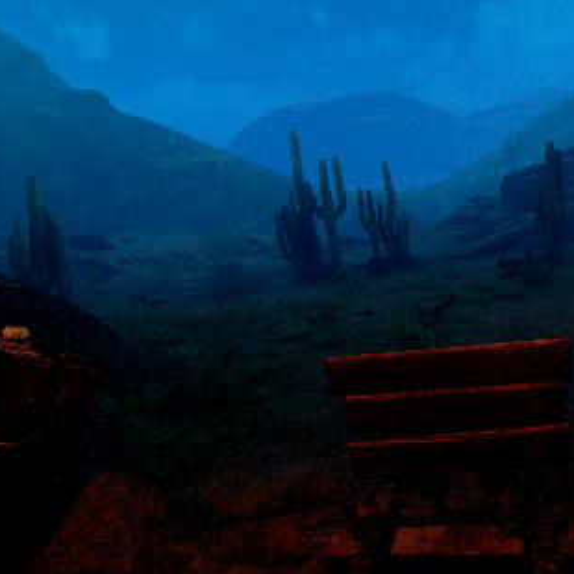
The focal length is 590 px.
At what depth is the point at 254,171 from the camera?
6111cm

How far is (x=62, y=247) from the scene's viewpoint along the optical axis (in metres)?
19.0

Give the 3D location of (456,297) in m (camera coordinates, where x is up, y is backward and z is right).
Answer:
(-0.24, -13.05, 3.89)

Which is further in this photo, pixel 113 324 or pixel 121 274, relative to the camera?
pixel 121 274

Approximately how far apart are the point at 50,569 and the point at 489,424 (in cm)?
222

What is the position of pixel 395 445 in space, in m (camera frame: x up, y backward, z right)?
(-0.80, -2.92, 0.55)

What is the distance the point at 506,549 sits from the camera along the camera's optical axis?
238cm

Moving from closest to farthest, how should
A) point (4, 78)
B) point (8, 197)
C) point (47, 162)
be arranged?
point (8, 197) → point (47, 162) → point (4, 78)

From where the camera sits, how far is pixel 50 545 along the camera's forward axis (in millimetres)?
3086

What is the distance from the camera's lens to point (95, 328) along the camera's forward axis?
817cm

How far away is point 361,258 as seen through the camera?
29415 mm

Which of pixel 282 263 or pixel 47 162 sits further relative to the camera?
pixel 47 162

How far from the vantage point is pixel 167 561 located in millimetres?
3153

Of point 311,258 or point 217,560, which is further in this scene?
point 311,258

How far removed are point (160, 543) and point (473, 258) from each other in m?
20.1

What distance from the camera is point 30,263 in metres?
18.6

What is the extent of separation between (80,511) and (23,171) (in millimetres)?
51894

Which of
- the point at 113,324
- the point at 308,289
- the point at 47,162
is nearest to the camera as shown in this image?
the point at 113,324

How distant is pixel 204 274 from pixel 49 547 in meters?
28.5

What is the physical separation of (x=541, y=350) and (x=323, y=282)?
18.1 m

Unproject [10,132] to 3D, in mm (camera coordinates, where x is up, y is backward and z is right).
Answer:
(12861, -53861, -22570)

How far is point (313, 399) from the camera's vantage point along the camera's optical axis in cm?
684

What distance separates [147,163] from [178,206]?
6860 millimetres
